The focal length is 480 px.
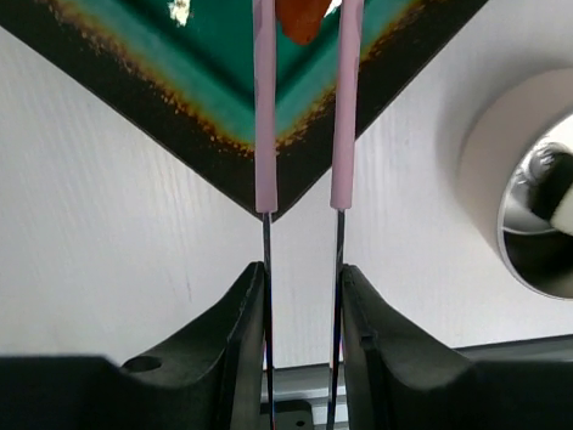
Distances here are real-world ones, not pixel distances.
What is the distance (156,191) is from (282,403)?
0.194m

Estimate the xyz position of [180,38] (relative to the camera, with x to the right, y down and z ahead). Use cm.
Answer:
(-5.1, -8.6, 23.2)

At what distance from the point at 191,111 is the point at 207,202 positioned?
0.063m

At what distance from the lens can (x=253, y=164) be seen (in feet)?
0.833

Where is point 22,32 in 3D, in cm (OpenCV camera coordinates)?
(-11.7, -8.2, 21.6)

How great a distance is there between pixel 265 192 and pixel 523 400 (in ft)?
0.377

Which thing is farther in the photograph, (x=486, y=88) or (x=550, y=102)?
(x=486, y=88)

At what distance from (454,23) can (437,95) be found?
4.7 centimetres

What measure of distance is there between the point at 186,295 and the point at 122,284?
1.62 inches

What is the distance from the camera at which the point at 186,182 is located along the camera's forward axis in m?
0.279

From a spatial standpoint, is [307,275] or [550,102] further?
[307,275]

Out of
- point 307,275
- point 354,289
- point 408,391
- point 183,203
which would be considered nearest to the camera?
point 408,391

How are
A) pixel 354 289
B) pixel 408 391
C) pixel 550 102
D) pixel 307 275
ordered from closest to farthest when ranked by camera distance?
1. pixel 408 391
2. pixel 354 289
3. pixel 550 102
4. pixel 307 275

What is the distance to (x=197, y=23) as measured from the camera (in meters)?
0.231

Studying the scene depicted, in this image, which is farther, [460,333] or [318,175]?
[460,333]

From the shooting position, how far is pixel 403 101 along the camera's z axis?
0.857 ft

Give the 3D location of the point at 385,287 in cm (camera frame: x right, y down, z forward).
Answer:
(6.7, 4.9, 31.8)

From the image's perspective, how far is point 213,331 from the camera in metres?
0.090

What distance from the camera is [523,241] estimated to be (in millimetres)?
290

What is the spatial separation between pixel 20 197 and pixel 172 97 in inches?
4.58

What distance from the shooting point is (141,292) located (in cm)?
31.3

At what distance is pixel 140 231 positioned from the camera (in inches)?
11.52

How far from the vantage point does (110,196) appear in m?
0.282
